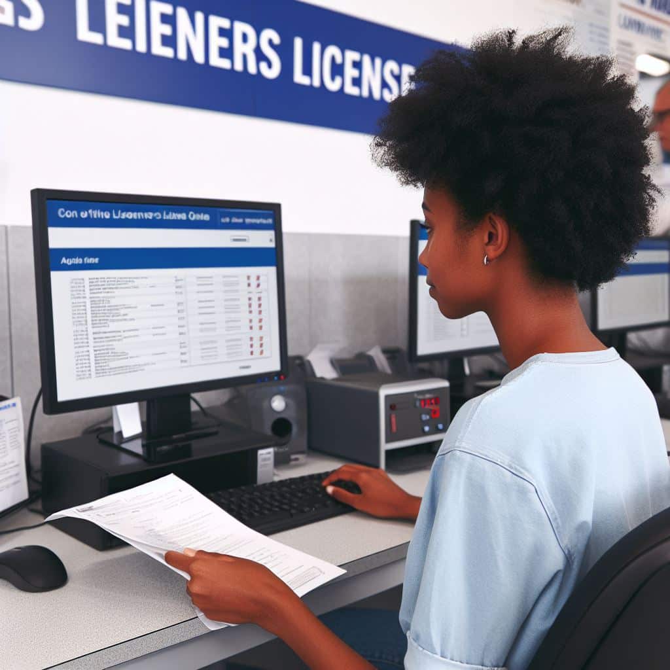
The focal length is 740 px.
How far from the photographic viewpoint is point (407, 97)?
2.82 feet

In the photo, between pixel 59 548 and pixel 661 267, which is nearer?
pixel 59 548

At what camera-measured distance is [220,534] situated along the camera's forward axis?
1.08 m

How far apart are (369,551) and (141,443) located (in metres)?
0.48

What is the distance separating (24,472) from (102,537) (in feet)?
0.81

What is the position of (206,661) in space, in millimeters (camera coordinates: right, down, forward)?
(-160, 406, 923)

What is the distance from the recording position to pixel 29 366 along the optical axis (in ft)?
4.80

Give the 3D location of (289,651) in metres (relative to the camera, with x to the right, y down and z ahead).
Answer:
(-0.11, 0.75, 1.77)

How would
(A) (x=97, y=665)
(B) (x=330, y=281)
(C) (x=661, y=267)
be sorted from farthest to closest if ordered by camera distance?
(C) (x=661, y=267) → (B) (x=330, y=281) → (A) (x=97, y=665)

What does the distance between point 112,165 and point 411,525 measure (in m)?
0.98

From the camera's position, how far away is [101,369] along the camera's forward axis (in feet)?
4.09

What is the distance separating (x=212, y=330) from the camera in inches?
55.5

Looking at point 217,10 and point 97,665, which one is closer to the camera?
point 97,665

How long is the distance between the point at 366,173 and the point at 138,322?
3.33 feet

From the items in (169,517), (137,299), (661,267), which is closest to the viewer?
(169,517)

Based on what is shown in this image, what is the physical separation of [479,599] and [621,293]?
200 cm

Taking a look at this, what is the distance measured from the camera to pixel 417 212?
2.25 m

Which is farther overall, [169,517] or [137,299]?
[137,299]

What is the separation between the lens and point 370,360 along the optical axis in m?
1.91

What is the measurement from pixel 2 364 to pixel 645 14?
2818mm

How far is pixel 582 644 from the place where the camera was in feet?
2.04

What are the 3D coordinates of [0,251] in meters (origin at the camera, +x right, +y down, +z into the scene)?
(-0.64, -0.16, 1.42)

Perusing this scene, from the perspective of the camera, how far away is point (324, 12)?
1.93 meters
